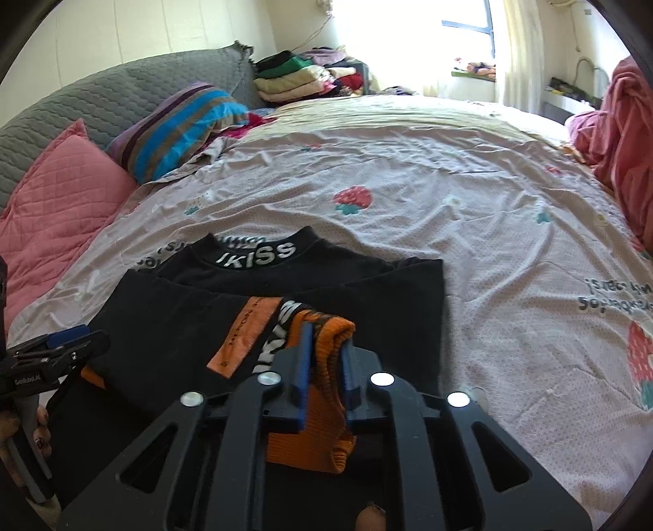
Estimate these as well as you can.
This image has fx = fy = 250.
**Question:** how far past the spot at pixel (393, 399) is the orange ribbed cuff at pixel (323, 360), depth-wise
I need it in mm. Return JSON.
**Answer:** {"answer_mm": 33}

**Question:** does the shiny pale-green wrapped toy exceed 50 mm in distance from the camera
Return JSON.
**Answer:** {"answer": null}

